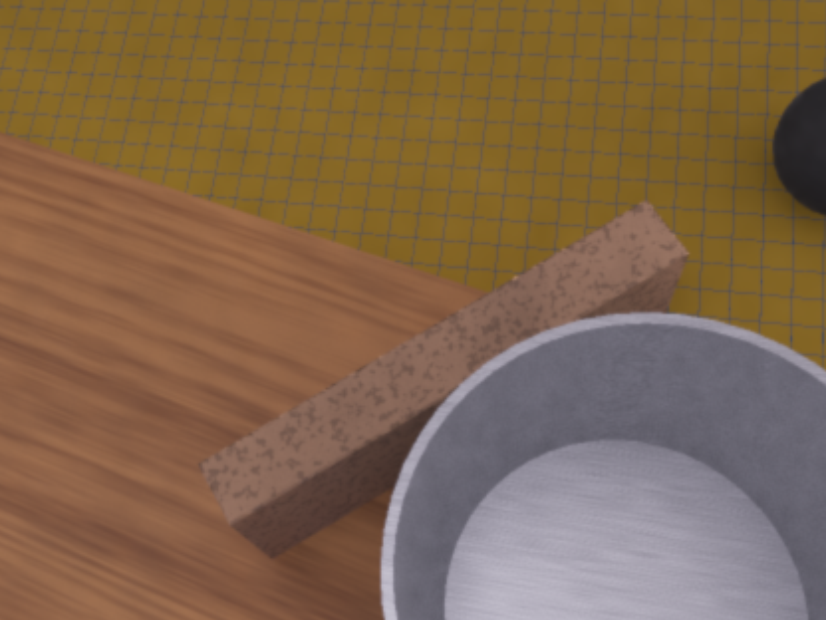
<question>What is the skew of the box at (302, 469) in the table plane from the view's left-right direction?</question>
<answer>31°.</answer>
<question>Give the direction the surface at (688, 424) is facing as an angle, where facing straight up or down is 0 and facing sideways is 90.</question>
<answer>79°.</answer>
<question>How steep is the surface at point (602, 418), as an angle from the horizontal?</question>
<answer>78°.</answer>
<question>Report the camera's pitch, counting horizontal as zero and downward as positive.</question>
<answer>69°.</answer>
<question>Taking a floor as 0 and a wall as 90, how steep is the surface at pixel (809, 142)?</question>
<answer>51°.</answer>
